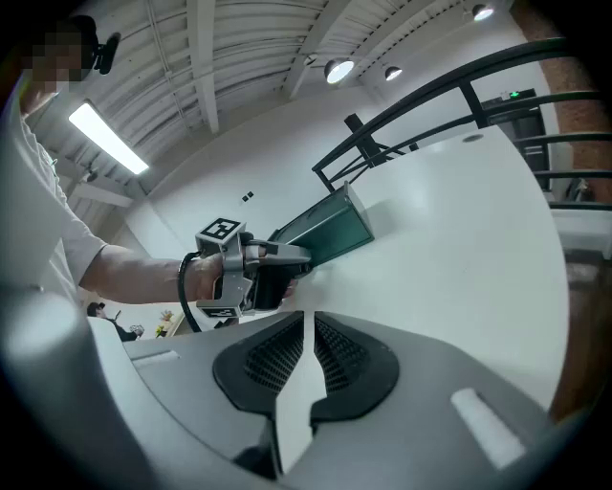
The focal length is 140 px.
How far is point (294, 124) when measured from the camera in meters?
2.715

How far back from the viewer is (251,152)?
2.591 metres

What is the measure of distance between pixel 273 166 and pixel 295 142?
29.63 inches

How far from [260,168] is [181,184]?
5.636 feet

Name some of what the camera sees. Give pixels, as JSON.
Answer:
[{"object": "box", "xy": [325, 234]}]

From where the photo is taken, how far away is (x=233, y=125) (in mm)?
2497

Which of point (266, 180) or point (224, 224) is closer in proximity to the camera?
point (224, 224)

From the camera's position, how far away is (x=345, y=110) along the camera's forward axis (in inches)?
114.37

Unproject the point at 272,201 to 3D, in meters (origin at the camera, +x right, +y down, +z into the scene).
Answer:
(-0.693, -0.831, 2.763)

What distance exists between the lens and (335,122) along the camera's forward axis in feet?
9.462

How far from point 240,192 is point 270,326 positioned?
302.5 cm

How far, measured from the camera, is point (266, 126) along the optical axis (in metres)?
2.602

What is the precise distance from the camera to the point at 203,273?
19.8 centimetres

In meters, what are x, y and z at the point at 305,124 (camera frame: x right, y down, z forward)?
(-0.033, -2.708, 2.763)

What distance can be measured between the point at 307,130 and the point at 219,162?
6.661 feet

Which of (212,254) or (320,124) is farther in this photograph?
(320,124)

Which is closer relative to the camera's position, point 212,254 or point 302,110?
point 212,254

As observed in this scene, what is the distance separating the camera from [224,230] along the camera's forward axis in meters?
0.219
